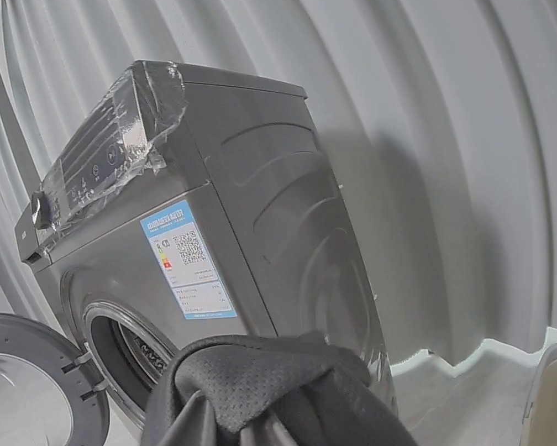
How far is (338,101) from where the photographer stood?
0.71 meters

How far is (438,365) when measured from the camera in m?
0.80

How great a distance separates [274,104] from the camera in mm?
403

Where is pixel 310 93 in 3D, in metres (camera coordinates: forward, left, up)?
(0.690, -0.087, 0.321)

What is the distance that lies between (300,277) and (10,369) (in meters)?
0.63

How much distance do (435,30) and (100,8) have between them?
3.770ft

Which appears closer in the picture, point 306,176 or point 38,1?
point 306,176

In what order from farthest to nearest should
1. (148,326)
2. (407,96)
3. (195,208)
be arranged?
(407,96)
(148,326)
(195,208)

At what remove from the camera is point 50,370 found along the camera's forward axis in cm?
43.4

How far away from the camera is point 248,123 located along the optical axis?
322 millimetres

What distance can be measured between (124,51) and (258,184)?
0.99m

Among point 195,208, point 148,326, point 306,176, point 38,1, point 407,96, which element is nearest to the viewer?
point 195,208

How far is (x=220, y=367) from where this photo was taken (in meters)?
0.08

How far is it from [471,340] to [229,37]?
3.656 ft

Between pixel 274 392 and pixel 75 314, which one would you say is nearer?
pixel 274 392

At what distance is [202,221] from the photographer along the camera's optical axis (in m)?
0.23

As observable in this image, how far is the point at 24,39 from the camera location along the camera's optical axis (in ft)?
3.29

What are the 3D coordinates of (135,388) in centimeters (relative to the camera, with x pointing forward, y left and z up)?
(51.1, 29.8, -36.2)

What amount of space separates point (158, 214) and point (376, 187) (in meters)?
0.63

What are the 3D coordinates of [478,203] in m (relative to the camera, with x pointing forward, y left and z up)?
(0.674, -0.512, 0.054)

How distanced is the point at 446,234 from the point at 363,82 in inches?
16.14

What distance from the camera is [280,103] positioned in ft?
1.40
